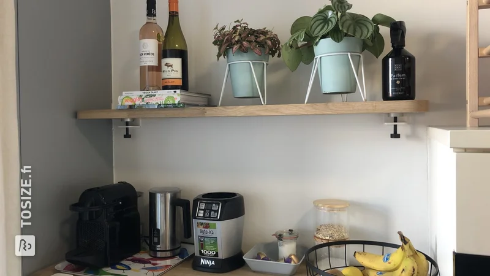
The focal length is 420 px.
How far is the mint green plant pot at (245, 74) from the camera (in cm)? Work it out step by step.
Endpoints: (249, 49), (249, 98)
Real size ~ 15.3 cm
Size in pixels = 98 - 49 = 49 px
Depth = focal length * real size / size in pixels = 420 * 15.3 / 49 = 131.1 cm
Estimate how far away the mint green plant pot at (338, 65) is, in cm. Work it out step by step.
Endpoints: (345, 37), (344, 93)
Real size ~ 16.1 cm
Size in pixels = sqrt((345 - 344)**2 + (93 - 37)**2) = 56 px
Depth = focal length * real size / size in pixels = 420 * 16.1 / 56 = 120.8 cm
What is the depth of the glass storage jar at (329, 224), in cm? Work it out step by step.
Endpoints: (330, 199), (330, 241)
Real size ~ 13.5 cm
Size in pixels = 241 - 199 = 42 px
Depth = focal length * real size / size in pixels = 420 * 13.5 / 42 = 135.0 cm
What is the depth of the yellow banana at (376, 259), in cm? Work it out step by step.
Endpoints: (355, 258), (404, 252)
Real size ~ 12.4 cm
Size in pixels = sqrt((404 - 355)**2 + (258 - 252)**2) = 49 px
Depth = focal length * real size / size in pixels = 420 * 12.4 / 49 = 106.3 cm
